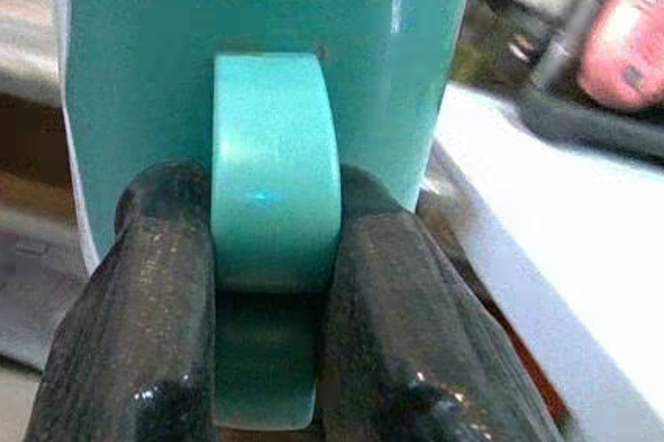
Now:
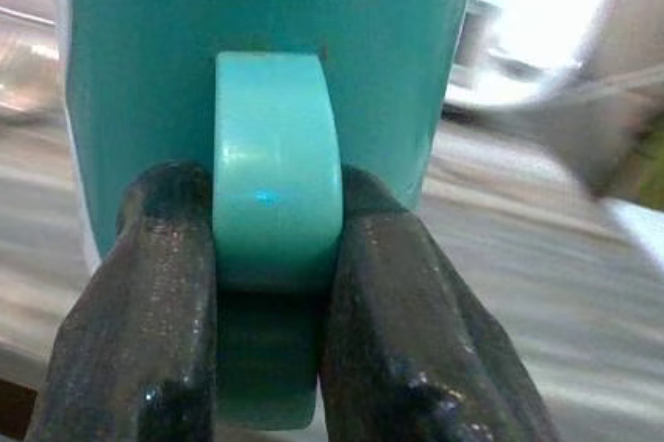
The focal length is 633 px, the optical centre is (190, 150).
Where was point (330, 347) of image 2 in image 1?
on the gripper
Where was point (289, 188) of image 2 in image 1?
moved
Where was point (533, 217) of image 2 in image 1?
hidden
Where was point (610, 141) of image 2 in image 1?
hidden
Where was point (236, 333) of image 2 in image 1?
on the gripper
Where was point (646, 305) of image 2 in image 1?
hidden
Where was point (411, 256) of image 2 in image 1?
on the gripper
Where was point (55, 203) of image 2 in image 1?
[13, 26]
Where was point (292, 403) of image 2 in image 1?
on the gripper
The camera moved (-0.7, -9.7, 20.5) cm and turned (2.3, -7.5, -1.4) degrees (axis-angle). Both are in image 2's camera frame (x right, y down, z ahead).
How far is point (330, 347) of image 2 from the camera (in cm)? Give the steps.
Same point in image 1: it moves with the camera, so can't triangulate
Depth ≈ 7.3 cm
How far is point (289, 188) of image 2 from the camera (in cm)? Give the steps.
Same point in image 1: it moved, so can't triangulate
Depth ≈ 7.2 cm
